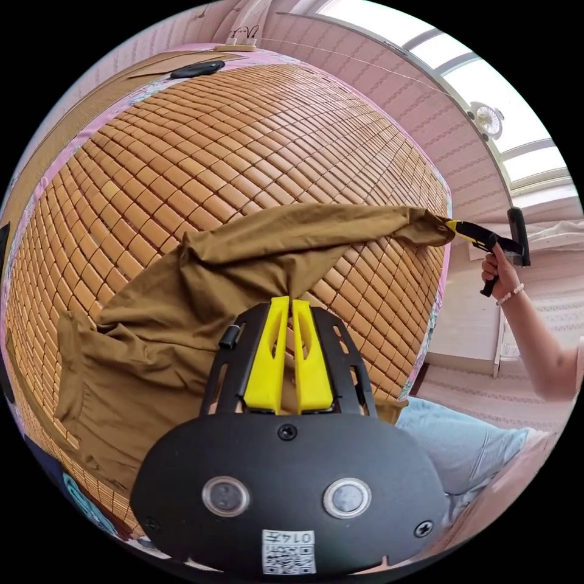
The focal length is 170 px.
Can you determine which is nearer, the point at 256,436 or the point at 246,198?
the point at 256,436

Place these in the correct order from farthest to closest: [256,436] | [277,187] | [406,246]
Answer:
[406,246] → [277,187] → [256,436]

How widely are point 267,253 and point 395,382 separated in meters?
0.319

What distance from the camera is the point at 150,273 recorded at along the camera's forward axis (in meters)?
0.148

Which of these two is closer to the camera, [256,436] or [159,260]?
[256,436]

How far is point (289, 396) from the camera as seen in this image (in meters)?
0.190

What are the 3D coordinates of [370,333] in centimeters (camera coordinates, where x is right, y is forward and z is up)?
(11.7, 24.4, -5.3)

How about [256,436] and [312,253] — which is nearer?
[256,436]

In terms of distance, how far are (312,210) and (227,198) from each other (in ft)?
0.368

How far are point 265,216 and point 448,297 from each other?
5.315ft

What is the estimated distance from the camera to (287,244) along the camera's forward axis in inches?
7.87

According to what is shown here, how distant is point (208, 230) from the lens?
177 mm

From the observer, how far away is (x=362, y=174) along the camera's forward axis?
272mm

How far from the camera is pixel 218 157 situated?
0.184 m

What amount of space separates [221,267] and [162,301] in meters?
0.075

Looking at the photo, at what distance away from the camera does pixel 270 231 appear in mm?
198

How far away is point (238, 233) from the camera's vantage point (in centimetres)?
18.4

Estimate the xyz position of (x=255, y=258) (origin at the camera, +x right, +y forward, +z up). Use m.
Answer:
(-0.045, 0.191, 0.047)

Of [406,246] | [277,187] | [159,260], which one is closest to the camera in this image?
[159,260]

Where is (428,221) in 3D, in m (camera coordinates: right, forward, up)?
(0.298, 0.287, 0.173)

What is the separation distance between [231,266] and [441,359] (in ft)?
4.846

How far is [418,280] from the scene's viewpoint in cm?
30.5
